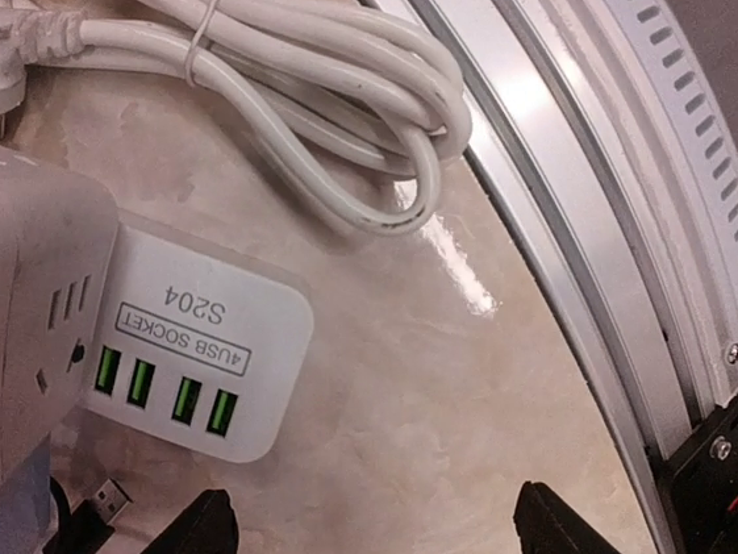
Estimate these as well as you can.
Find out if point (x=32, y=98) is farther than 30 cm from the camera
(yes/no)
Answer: no
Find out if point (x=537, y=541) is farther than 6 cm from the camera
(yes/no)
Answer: yes
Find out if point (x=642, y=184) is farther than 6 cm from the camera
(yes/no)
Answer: yes
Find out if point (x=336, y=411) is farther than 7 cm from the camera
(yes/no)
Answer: yes
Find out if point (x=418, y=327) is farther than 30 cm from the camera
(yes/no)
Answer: no
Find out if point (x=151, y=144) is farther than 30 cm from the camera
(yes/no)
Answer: no
